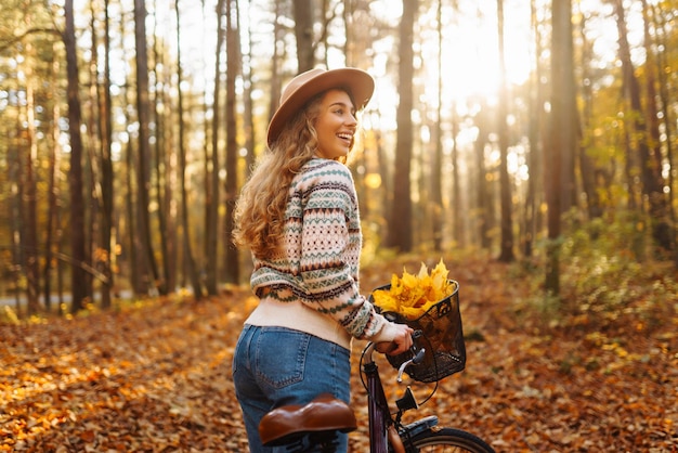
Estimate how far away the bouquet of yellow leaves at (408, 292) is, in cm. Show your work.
Edge pixels: (382, 312), (446, 265)
Physical span ≈ 36.2 cm
Span in pixels = √((446 − 382)² + (312 − 265)²) = 79 px
Focal length ≈ 560 px
Depth = focal length × physical span ÷ span in pixels = 560 × 36.2 ÷ 79 = 256.6 cm
